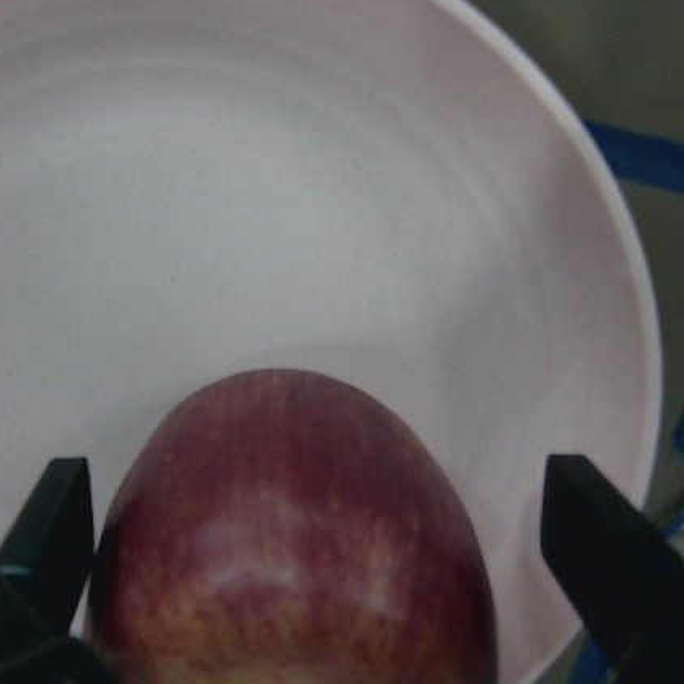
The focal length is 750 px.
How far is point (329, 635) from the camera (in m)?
0.114
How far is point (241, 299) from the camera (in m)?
0.165
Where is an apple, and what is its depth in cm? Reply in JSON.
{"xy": [288, 540], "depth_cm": 11.9}
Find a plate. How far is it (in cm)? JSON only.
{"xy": [74, 169], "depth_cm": 15.8}
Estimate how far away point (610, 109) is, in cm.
15.3
